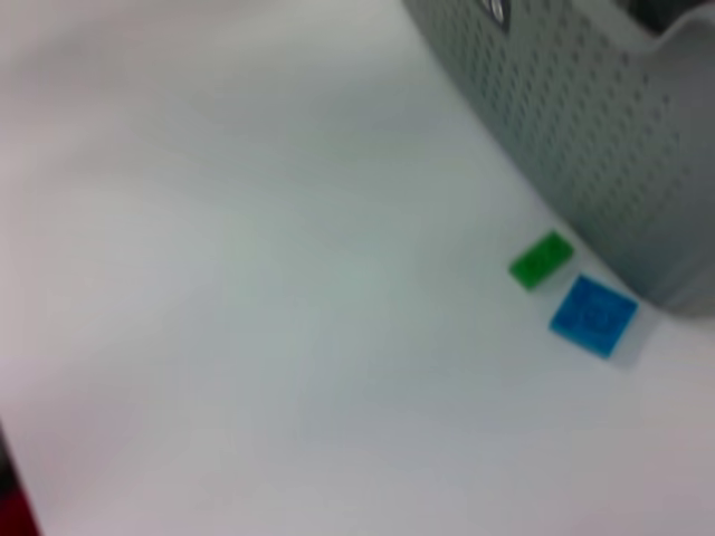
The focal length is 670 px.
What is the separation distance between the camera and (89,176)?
0.402 metres

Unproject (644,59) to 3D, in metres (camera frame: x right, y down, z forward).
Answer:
(0.090, -0.068, 0.219)

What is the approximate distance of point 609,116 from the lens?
10.17 inches

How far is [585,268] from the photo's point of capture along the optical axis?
0.355m

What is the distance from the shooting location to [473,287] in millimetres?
356

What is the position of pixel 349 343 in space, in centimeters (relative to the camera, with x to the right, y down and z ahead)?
(-0.8, 3.8, 35.1)

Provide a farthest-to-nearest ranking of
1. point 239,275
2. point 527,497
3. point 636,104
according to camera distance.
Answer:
1. point 239,275
2. point 527,497
3. point 636,104

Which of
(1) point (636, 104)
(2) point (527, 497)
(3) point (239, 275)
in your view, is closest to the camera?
(1) point (636, 104)

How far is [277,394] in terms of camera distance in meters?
0.344

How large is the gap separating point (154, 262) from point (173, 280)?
1.6cm

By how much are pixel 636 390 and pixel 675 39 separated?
0.187 meters

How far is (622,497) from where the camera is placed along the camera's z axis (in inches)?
12.36

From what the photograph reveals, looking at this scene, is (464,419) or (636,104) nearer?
(636,104)

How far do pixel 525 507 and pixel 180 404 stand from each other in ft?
0.577

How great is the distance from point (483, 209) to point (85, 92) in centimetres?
25.8

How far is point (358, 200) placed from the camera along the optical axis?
0.381 m

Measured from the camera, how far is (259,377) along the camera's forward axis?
348 millimetres

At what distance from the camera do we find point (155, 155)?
15.88 inches

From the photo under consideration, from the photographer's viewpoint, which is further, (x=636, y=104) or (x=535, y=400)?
(x=535, y=400)

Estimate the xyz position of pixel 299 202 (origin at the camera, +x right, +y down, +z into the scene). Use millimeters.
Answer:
(-37, -39, 383)

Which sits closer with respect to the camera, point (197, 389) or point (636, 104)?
point (636, 104)

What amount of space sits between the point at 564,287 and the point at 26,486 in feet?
0.945

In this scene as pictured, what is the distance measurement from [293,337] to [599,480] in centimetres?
16.3
